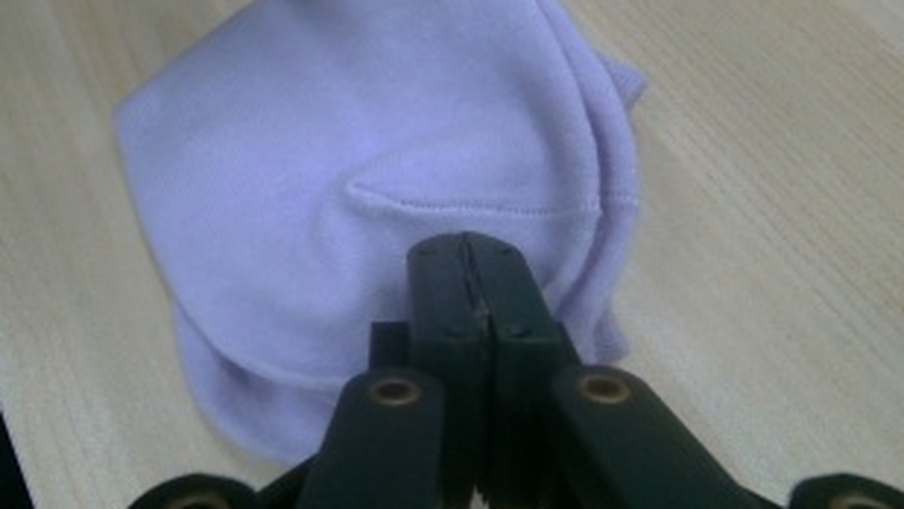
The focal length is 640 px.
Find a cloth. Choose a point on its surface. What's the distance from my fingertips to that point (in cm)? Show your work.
Where the fingertips would meet: at (449, 279), depth ≈ 11.2 cm
Cloth: at (393, 112), depth ≈ 11.7 cm
Forward = object depth − fingertip depth = 11.7 − 11.2 = 0.5 cm
Right of the fingertips ≈ -1.0 cm
Down from the fingertips ≈ -3.0 cm
Total distance = √(forward² + right² + down²) = √(0.5² + (-1.0)² + (-3.0)²) = 3.2 cm
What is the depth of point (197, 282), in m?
0.120
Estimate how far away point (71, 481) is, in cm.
11.9
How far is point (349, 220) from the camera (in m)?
0.106
